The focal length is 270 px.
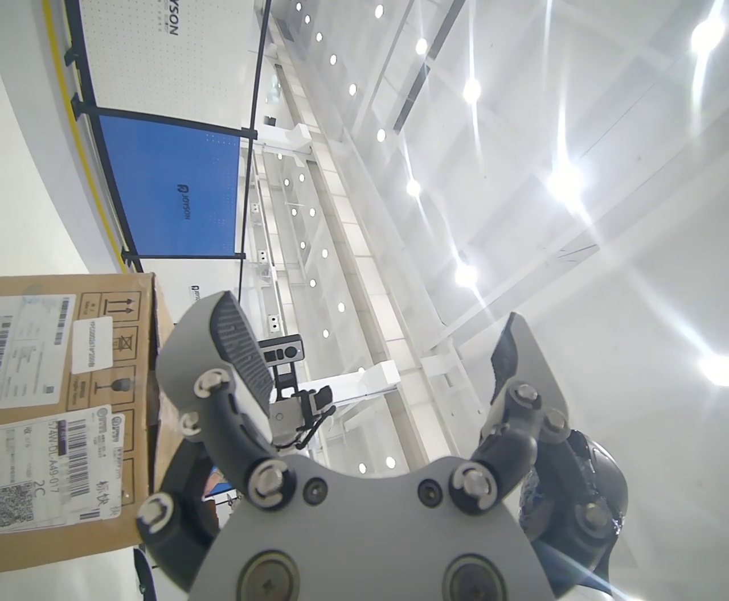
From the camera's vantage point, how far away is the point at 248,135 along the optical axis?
2088 mm

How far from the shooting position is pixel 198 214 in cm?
247.6

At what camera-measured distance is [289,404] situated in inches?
13.91

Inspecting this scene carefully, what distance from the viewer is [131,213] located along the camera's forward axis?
7.357ft

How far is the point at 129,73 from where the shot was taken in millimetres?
1524

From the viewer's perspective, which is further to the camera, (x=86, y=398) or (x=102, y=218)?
(x=102, y=218)

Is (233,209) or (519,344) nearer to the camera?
(519,344)

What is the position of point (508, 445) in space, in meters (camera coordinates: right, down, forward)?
(0.034, 0.036, 0.067)

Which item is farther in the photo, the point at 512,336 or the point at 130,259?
the point at 130,259

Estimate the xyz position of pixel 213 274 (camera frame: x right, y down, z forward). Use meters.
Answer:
(-1.820, -0.297, 3.082)

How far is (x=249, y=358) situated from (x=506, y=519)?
0.09m

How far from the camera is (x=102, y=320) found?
0.24 meters

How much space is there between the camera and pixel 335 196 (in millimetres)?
6119

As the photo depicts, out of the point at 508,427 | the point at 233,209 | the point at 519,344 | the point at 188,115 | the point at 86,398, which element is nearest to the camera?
the point at 508,427

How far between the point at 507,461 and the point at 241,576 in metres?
0.06

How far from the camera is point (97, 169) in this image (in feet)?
6.16

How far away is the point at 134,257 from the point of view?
8.468 feet

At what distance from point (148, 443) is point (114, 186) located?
2.77 m

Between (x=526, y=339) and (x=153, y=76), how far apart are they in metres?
2.52

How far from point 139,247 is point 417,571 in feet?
11.16

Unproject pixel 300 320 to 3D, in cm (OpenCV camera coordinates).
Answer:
(-178.8, 51.6, 692.3)

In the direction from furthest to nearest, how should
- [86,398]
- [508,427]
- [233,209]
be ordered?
1. [233,209]
2. [86,398]
3. [508,427]

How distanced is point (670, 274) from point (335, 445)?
625.9 centimetres
